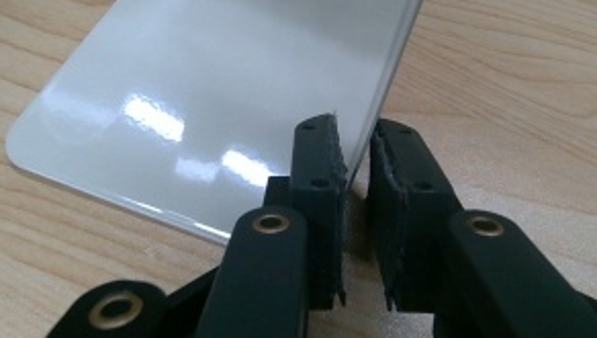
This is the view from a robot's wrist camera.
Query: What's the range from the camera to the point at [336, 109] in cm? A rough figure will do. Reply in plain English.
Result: The depth of the point at [336, 109] is 11 centimeters.
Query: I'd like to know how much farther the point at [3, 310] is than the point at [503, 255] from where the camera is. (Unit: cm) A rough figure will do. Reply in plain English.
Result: In this image, the point at [3, 310] is behind the point at [503, 255] by roughly 4 centimeters.
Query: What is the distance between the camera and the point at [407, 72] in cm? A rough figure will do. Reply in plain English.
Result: Along the camera's viewing axis, the point at [407, 72] is 13 centimeters out.
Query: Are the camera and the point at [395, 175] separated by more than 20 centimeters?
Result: No.
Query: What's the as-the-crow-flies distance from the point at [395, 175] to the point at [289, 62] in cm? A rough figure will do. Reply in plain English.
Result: The point at [289, 62] lies at a distance from the point at [395, 175] of about 5 centimeters.
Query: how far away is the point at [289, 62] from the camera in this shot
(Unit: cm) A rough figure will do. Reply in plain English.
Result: The point at [289, 62] is at a depth of 12 centimeters.
